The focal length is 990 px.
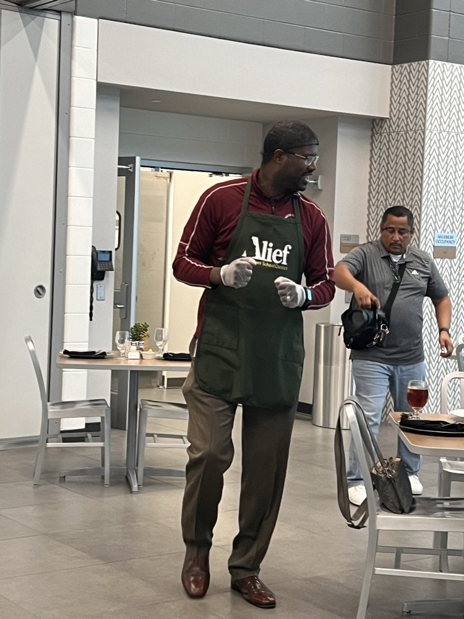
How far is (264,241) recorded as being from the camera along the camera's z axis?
3.71 meters

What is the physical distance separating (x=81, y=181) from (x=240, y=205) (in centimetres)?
351

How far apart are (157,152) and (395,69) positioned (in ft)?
7.17

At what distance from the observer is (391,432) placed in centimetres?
816

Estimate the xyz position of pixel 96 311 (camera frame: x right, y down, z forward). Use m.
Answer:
(-1.04, 0.02, 7.59)

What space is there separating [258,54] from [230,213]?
14.5 feet

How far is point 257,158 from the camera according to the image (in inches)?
363

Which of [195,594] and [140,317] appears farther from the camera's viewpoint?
[140,317]

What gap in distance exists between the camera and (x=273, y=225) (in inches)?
146

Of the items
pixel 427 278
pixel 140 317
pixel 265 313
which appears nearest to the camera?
pixel 265 313

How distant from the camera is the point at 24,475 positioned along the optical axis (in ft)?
19.6

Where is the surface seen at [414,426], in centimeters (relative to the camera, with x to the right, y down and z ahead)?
(65, 41, 351)

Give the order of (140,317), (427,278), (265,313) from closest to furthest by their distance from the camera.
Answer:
(265,313), (427,278), (140,317)

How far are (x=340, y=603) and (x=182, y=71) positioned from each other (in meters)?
4.68

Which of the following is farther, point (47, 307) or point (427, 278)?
point (47, 307)

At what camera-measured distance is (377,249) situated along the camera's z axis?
5551 millimetres

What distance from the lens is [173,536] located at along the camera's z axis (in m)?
4.77

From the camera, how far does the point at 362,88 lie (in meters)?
8.40

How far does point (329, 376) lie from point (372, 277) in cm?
277

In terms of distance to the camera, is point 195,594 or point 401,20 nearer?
point 195,594

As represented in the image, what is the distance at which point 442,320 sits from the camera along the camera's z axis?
5.51 metres

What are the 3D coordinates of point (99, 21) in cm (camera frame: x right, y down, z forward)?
(-94, -205, 703)

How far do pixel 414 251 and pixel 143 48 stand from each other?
281 centimetres
